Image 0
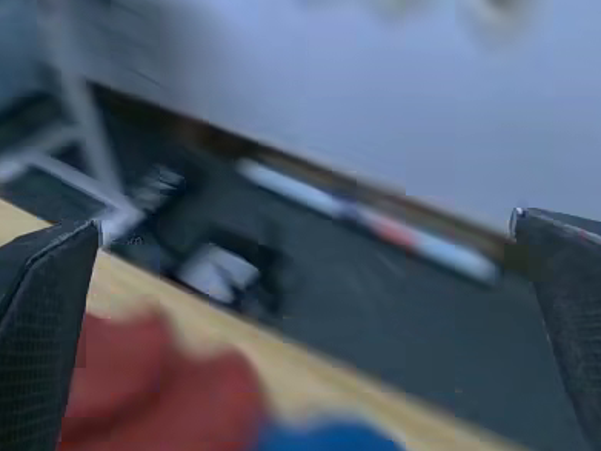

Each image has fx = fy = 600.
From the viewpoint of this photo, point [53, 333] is 8.1 cm away.
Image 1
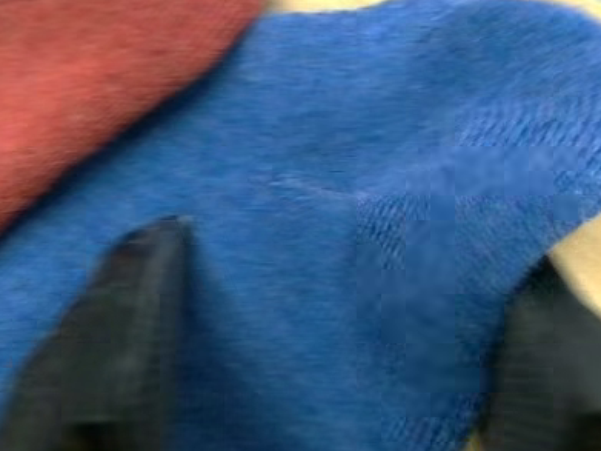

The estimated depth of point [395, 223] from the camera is 8.5 cm.
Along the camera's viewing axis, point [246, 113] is 10.4 cm out.
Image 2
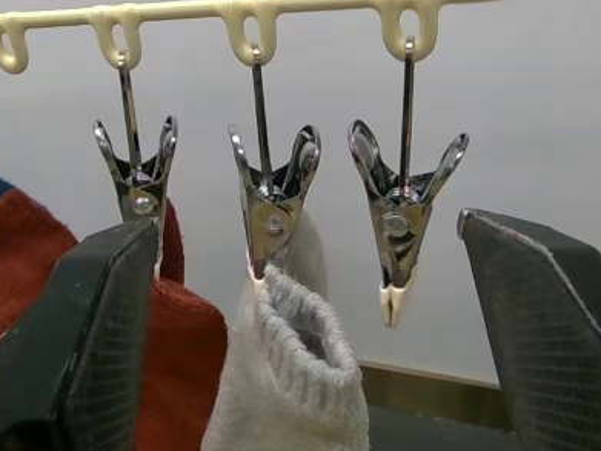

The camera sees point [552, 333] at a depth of 7.9 cm.
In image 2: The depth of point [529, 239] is 8.7 cm.
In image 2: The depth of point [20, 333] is 7.0 cm.
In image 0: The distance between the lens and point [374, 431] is 26.6 cm.
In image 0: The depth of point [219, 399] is 29.0 cm.
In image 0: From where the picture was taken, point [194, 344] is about 32.1 cm away.
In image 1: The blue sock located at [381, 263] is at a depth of 8.6 cm.
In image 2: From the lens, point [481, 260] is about 10.3 cm away.
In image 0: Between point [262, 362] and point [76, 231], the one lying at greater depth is point [262, 362].
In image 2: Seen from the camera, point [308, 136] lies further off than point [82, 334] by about 12.7 cm.
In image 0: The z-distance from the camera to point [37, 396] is 7.6 cm.
